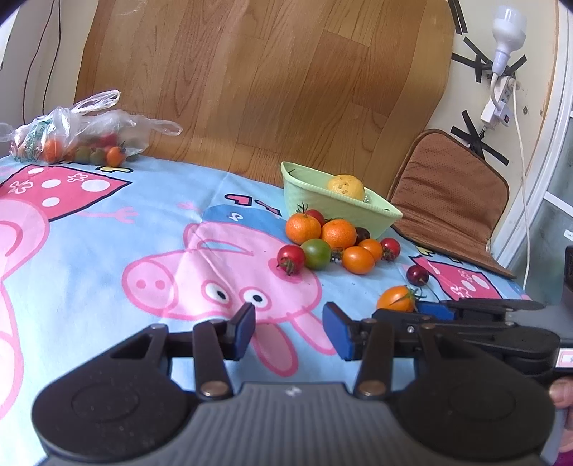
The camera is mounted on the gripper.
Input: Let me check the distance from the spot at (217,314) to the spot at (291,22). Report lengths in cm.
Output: 48.4 cm
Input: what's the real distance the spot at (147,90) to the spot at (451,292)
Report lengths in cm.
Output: 62.2 cm
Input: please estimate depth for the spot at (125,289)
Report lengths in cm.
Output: 15.2 cm
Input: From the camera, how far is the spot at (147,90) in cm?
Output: 39.8 cm
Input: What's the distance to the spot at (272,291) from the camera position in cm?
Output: 20.5 cm
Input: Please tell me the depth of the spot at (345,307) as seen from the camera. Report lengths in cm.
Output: 21.6 cm
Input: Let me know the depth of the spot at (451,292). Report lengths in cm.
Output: 30.2 cm
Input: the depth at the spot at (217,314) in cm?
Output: 15.6 cm
